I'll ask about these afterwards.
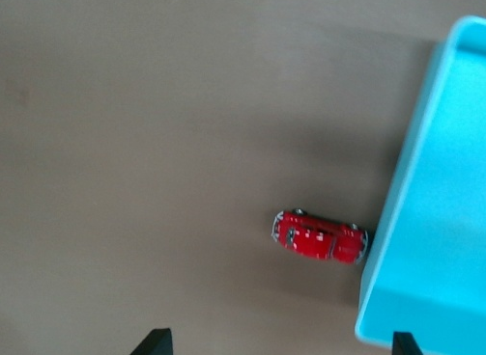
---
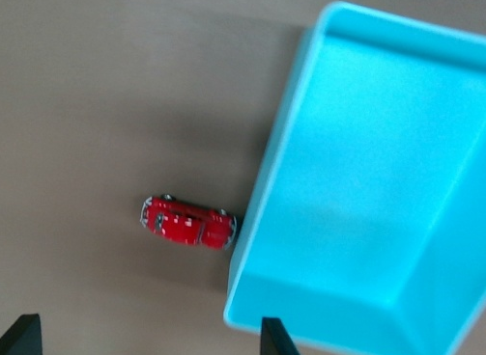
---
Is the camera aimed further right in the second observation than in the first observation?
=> yes
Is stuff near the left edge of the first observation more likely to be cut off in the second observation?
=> yes
